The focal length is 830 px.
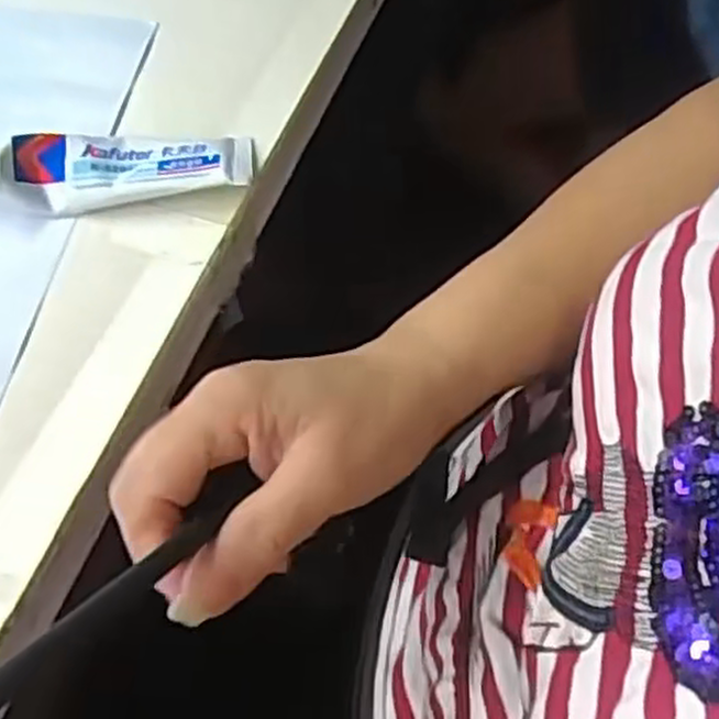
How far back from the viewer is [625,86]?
29.78 inches

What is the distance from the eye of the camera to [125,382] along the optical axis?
33.0cm

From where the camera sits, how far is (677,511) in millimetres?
220

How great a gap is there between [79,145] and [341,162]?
39.3 cm

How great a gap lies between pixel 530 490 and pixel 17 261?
236 millimetres

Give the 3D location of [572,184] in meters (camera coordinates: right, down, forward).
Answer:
(0.094, -0.078, 0.355)

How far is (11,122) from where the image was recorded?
397 mm

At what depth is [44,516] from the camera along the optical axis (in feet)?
0.999

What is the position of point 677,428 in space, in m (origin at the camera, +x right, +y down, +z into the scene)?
(0.088, 0.018, 0.227)

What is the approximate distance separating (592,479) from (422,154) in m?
0.547

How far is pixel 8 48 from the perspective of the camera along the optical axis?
41.7cm

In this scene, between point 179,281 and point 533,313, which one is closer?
point 533,313

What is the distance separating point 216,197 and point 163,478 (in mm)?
154

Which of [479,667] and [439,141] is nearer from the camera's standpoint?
[479,667]

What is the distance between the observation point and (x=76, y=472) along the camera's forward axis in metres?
0.314

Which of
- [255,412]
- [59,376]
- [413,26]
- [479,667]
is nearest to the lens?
[255,412]

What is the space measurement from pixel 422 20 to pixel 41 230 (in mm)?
484

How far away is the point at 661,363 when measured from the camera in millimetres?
239

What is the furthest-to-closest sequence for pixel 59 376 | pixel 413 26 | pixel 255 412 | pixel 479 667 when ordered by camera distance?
pixel 413 26 → pixel 59 376 → pixel 479 667 → pixel 255 412

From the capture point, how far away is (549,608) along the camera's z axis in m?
0.248

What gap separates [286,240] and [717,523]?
0.557 metres

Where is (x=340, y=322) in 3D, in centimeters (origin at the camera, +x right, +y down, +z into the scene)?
(-1.7, -3.5, 74.6)
